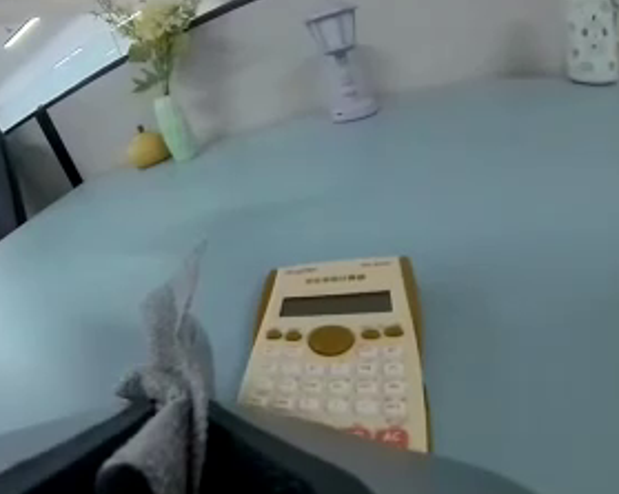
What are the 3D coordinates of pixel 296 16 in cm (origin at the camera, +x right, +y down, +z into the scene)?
(0.1, -41.5, 54.4)

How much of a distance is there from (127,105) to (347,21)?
0.527 m

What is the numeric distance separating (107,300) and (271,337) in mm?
176

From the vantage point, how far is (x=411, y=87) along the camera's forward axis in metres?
0.600

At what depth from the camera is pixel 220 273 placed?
0.831ft

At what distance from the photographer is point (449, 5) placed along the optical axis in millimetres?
511

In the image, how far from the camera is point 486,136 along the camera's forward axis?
367 millimetres

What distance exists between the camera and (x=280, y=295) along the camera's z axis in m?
0.191

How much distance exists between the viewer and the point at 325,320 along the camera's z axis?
16.9 centimetres

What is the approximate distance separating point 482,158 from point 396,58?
0.349 m

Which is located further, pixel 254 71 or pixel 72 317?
pixel 254 71

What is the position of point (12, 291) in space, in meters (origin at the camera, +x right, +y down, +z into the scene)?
(-0.353, 0.062, 0.297)

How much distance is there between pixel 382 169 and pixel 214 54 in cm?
46.1

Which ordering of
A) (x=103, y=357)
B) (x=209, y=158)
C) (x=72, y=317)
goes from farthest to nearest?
(x=209, y=158), (x=72, y=317), (x=103, y=357)

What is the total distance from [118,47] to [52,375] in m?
5.213

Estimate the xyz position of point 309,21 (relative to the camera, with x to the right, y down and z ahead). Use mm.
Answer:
(19, -332, 449)

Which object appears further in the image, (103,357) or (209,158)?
(209,158)

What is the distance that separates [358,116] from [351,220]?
30.4 cm

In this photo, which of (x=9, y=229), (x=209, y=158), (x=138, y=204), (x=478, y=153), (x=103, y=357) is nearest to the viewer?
(x=103, y=357)

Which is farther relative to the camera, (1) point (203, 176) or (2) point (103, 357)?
(1) point (203, 176)

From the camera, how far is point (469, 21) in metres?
0.521

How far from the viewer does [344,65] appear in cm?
49.9

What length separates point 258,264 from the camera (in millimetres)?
256
